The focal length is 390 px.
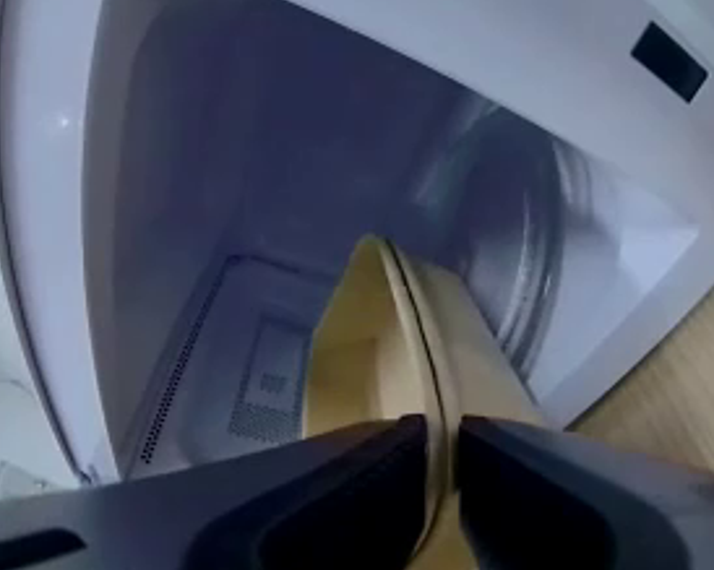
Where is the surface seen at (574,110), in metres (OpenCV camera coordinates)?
(0.052, -0.042, 0.080)

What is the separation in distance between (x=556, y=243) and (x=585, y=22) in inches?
4.80

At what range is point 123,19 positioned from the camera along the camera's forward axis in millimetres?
77

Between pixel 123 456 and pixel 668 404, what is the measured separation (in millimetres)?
294

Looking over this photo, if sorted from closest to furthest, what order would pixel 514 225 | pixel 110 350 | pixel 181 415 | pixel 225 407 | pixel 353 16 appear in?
pixel 353 16, pixel 110 350, pixel 514 225, pixel 181 415, pixel 225 407

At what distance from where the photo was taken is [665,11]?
0.191 ft

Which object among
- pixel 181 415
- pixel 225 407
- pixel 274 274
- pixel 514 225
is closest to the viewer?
pixel 514 225

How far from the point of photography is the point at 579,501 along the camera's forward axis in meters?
0.063

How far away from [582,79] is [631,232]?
0.270ft

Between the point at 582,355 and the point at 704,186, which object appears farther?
the point at 582,355

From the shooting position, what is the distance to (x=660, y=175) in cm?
8.9

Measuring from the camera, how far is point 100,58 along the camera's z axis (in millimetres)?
80

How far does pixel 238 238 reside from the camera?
0.432 meters

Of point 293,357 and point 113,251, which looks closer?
point 113,251

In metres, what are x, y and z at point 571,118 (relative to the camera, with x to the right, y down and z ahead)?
(0.052, -0.041, 0.081)

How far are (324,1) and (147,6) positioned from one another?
0.152ft

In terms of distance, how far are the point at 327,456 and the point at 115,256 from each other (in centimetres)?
11.0

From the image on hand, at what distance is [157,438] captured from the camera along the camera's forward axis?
27.1 cm

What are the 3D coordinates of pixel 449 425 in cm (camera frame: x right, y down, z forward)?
(2.5, 4.1, 11.0)

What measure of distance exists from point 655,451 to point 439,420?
117mm

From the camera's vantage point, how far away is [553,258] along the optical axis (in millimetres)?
172

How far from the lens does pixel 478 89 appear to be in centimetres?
8.0

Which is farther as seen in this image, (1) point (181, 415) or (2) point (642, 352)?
(1) point (181, 415)
